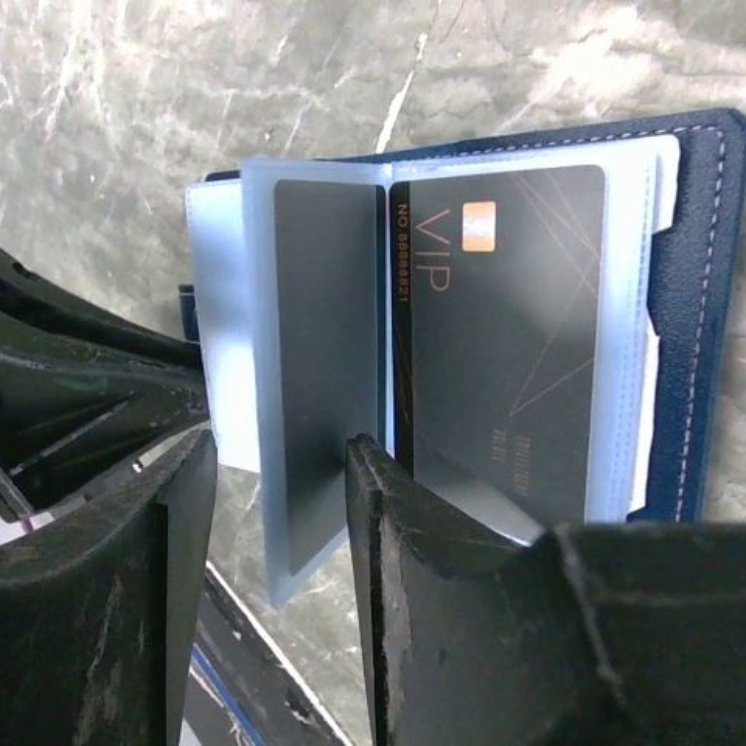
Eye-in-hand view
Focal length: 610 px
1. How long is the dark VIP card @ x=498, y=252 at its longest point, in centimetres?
About 7.4 centimetres.
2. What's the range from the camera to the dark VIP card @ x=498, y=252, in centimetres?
Its depth is about 13.6 centimetres.
